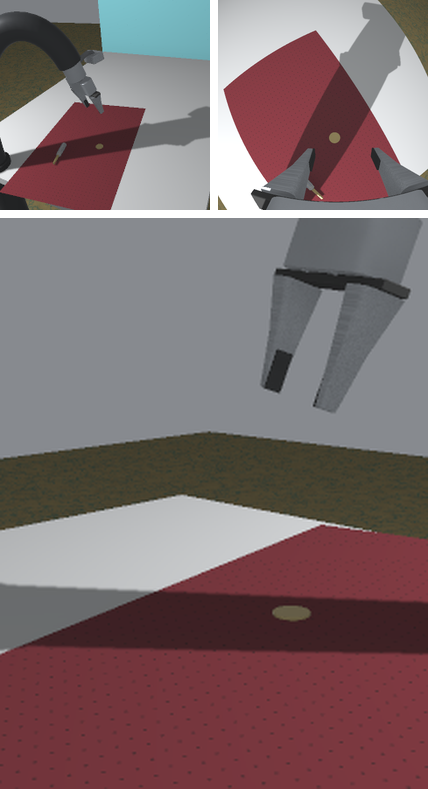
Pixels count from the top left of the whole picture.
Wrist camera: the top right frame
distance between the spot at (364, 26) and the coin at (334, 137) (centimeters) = 32.8
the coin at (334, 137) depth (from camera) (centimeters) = 27.0
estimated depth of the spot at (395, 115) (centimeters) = 27.8
